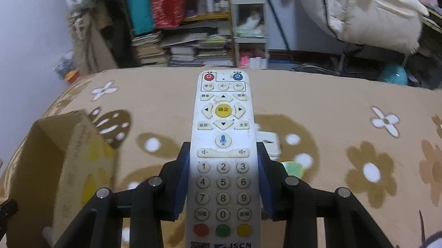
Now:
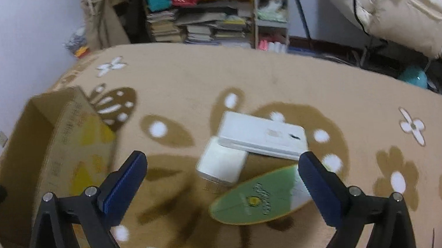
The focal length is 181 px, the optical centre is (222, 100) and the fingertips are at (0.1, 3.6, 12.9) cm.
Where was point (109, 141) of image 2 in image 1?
[110, 157]
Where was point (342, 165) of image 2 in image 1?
[313, 161]
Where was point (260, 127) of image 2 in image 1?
[238, 136]
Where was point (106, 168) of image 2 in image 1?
[109, 180]
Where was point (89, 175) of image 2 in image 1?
[96, 186]
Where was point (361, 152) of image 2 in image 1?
[331, 149]
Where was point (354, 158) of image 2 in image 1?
[325, 155]
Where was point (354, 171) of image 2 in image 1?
[325, 166]
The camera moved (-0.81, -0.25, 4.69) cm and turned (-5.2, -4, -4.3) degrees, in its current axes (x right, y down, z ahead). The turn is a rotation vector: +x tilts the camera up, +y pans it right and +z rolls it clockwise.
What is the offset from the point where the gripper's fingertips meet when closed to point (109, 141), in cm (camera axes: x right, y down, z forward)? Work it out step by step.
In image 1: (110, 157)
Lens distortion: too large to triangulate
Depth ≈ 22.4 cm
Right of the camera ≈ -16.7 cm
Down from the camera ≈ 6.0 cm
From the fingertips = (right, down, depth) - fingertips = (-16.7, 6.0, 22.4) - (0.1, 3.6, 12.9) = (-16.8, 2.4, 9.5) cm
Between the fingers? no
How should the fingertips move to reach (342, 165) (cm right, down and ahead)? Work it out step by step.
In image 1: (313, 161)
Lens distortion: too large to triangulate
Depth ≈ 18.0 cm
Right of the camera ≈ 15.2 cm
Down from the camera ≈ 8.1 cm
From the fingertips = (right, down, depth) - fingertips = (15.2, 8.1, 18.0) - (0.1, 3.6, 12.9) = (15.1, 4.5, 5.1) cm
Between the fingers? no
